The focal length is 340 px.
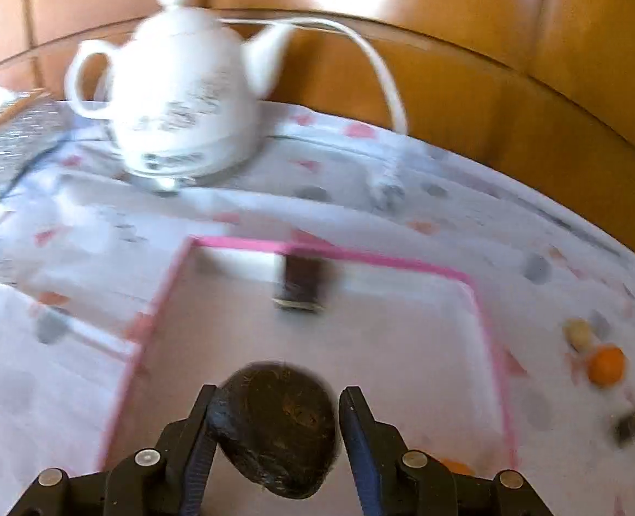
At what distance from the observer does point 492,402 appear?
6.03 inches

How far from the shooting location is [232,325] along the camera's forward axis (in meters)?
0.188

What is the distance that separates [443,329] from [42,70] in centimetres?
73.9

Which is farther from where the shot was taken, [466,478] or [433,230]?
[433,230]

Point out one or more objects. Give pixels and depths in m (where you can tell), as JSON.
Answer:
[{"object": "small tan ball", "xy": [577, 333]}, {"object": "dark cut chunk", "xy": [301, 285], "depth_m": 0.179}, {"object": "pink-rimmed tray", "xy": [492, 339]}, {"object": "white teapot", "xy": [179, 88], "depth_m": 0.235}]

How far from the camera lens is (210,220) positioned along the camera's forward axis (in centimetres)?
25.3

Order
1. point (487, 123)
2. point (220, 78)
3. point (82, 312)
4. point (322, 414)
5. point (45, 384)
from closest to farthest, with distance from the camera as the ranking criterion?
point (322, 414) < point (45, 384) < point (82, 312) < point (220, 78) < point (487, 123)

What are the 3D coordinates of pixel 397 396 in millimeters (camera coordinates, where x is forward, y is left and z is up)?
(170, -46, -75)

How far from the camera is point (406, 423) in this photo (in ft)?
0.520

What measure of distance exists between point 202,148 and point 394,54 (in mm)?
246

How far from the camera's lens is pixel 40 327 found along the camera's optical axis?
0.165 m

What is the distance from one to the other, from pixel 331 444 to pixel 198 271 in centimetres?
15.2

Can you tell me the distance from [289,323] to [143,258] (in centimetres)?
11.8

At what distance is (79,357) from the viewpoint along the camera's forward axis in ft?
0.517

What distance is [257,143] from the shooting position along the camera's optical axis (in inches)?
14.18

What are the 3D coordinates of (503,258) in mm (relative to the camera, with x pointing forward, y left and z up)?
(275, -172, 5)

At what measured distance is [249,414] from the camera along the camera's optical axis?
0.272 feet

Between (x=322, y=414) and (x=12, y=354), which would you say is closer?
(x=322, y=414)
